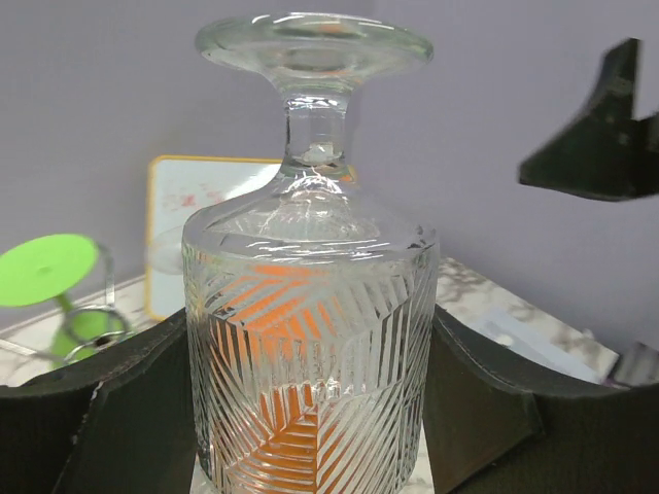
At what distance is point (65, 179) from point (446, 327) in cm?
68.4

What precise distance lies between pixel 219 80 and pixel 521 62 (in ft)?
1.767

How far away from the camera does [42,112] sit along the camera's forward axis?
553 mm

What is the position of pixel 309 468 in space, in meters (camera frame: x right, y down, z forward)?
(-0.005, 0.049, 0.091)

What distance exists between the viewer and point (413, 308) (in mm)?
92

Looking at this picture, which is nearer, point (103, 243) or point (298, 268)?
point (298, 268)

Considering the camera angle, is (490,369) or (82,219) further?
(82,219)

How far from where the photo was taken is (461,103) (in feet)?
2.699

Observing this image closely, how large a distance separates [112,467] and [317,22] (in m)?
0.095

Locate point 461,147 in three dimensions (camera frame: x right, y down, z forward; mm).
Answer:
(275, -223, 860)

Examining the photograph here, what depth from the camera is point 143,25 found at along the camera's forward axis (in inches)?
23.09

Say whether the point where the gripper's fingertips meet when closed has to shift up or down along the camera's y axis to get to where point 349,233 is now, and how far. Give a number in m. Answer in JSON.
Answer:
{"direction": "up", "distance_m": 0.023}

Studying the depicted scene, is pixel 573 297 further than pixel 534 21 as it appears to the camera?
Yes

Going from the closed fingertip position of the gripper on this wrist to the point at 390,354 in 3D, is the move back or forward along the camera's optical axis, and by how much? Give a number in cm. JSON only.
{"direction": "back", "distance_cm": 5.8}

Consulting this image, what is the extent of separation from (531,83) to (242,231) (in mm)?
786

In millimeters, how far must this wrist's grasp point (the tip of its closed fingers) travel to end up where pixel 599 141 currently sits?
212

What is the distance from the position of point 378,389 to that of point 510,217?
837mm

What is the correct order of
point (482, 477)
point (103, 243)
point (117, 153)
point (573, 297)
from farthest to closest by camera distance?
point (573, 297) > point (103, 243) > point (117, 153) > point (482, 477)

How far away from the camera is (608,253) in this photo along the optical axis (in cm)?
73.2

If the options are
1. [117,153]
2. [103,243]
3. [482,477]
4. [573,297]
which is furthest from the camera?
[573,297]

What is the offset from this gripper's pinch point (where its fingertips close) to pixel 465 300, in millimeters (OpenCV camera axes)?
(279, 79, 675)

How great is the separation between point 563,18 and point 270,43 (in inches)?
29.72

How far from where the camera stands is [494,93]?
0.766 meters

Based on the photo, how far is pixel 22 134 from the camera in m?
0.548

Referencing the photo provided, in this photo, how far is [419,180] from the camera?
97.0 cm

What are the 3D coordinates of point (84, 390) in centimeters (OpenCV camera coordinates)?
(-4.2, 2.3, 6.7)

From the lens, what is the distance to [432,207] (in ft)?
3.178
